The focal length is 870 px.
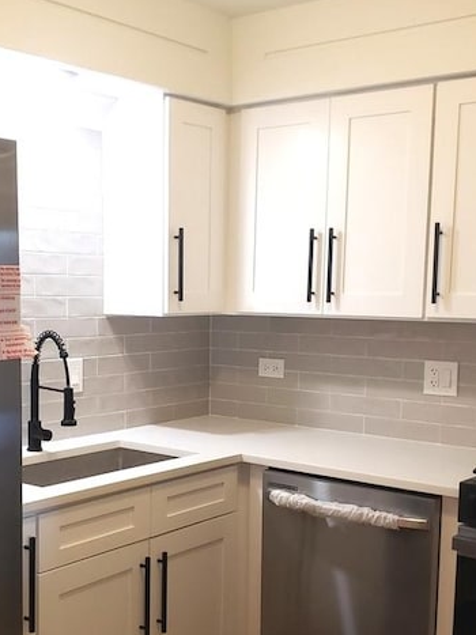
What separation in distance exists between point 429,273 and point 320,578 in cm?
103

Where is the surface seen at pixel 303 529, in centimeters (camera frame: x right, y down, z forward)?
(21, 68, 276)

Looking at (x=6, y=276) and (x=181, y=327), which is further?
(x=181, y=327)

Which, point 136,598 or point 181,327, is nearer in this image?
point 136,598

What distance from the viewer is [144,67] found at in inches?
113

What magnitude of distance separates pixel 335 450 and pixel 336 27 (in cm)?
141

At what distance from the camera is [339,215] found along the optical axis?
3.04m

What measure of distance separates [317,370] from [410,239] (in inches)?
28.9

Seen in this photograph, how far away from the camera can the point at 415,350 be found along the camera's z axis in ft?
10.5

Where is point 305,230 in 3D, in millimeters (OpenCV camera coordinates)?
(232, -300, 3113)

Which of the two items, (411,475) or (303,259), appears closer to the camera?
(411,475)

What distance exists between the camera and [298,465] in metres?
2.76

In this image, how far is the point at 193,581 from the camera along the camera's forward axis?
2745 millimetres

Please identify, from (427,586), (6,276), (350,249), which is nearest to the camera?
(6,276)

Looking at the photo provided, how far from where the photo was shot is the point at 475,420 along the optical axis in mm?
3048

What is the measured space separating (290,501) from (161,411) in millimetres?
855

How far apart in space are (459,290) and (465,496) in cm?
70

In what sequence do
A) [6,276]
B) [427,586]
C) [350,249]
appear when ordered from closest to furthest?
[6,276] → [427,586] → [350,249]

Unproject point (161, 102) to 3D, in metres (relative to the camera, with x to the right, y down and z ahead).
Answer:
(-0.26, -0.72, 3.02)

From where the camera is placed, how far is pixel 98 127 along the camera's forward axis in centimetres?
314

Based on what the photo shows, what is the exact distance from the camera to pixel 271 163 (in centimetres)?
319

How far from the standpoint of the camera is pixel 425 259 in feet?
9.38

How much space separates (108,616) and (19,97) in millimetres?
1667
